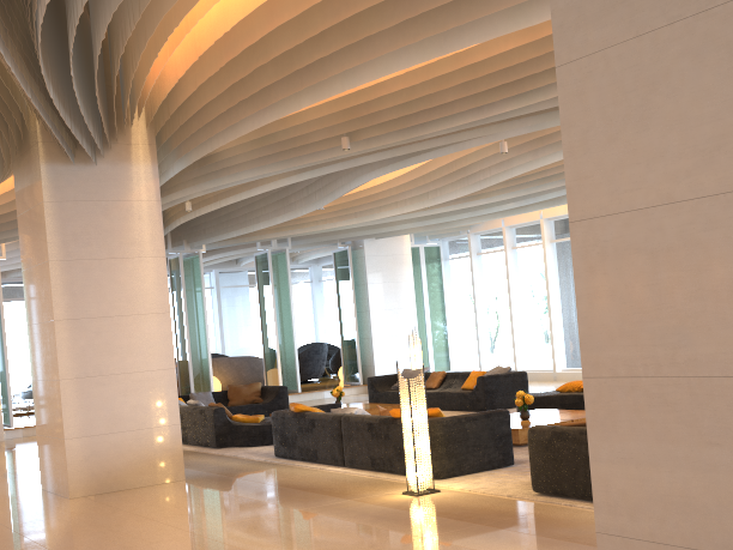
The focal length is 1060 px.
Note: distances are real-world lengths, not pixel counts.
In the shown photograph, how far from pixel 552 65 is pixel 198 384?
15412 mm

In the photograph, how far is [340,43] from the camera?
325 inches

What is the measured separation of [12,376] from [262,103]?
66.4ft

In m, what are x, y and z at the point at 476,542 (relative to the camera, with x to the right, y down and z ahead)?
(0.74, 1.82, 7.13)

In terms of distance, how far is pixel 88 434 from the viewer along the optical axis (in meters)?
11.5

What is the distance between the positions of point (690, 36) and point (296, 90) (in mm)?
5957

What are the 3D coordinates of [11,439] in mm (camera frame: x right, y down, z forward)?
(-6641, 3100, 20611)

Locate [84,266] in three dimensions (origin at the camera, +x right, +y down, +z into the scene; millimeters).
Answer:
(-2985, -81, 11679)

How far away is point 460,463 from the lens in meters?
10.1

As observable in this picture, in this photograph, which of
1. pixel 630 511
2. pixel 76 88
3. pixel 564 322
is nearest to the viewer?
pixel 630 511

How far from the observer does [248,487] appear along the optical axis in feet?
35.9

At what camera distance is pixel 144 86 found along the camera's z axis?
11137 millimetres

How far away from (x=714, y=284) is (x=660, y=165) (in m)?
0.49

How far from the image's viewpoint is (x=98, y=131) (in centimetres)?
1138

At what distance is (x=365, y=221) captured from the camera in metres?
20.2

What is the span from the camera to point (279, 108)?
9.92m

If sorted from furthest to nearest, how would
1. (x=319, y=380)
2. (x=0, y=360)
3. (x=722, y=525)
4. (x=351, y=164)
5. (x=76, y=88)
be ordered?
1. (x=319, y=380)
2. (x=0, y=360)
3. (x=351, y=164)
4. (x=76, y=88)
5. (x=722, y=525)

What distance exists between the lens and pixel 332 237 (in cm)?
2371

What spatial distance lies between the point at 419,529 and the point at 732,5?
5225mm

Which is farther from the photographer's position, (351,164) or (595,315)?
(351,164)

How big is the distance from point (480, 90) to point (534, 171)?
6.99m

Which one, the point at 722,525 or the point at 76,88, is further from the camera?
the point at 76,88

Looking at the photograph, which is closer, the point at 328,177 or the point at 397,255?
the point at 328,177
